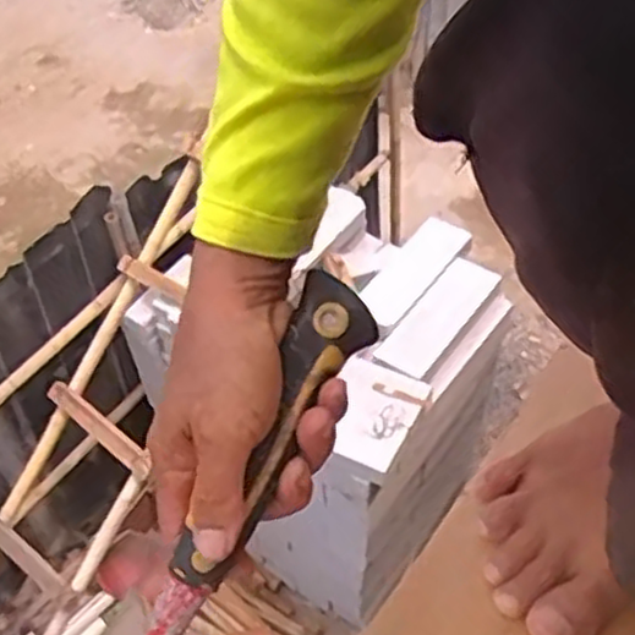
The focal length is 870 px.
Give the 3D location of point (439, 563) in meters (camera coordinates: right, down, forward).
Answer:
(0.066, 0.135, 0.478)

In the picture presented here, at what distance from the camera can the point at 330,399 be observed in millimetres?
398

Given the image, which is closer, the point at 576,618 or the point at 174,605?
the point at 174,605

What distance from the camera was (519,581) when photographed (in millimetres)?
461

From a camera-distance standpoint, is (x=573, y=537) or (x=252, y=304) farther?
(x=573, y=537)

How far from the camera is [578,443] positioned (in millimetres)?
496

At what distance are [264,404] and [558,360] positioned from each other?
0.25 m

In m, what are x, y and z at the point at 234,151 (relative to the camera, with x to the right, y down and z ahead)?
(-0.037, -0.073, 0.386)

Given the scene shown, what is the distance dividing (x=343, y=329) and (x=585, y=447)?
17.3 cm

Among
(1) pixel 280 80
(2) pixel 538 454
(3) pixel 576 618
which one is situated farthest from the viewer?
(2) pixel 538 454

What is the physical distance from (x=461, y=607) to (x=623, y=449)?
0.12 metres

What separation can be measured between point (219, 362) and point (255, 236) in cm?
5.9

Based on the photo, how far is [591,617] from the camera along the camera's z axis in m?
0.45

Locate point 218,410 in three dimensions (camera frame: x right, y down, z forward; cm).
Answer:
(-4.3, 4.0, 36.8)

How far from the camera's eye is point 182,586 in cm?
39.5

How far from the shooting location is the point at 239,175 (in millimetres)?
382

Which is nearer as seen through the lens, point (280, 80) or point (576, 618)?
point (280, 80)

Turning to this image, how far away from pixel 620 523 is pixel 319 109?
0.754 ft

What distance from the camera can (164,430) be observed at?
38.3cm

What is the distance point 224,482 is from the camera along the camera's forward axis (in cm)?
37.5

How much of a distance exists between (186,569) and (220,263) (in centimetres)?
14.2

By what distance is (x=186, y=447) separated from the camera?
15.31 inches

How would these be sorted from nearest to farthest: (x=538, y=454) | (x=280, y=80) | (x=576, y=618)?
(x=280, y=80), (x=576, y=618), (x=538, y=454)
